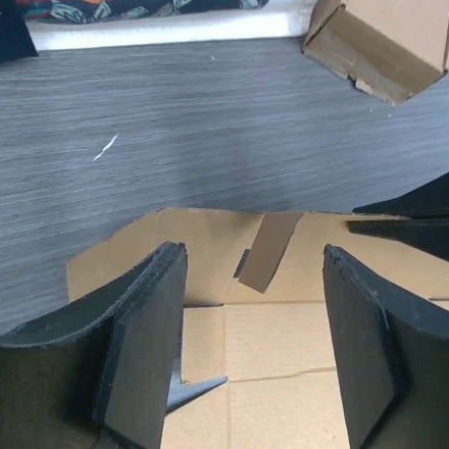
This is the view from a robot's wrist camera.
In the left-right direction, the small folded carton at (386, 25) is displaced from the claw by 103 mm to the right.
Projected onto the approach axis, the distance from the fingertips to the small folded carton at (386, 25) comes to 232 mm.
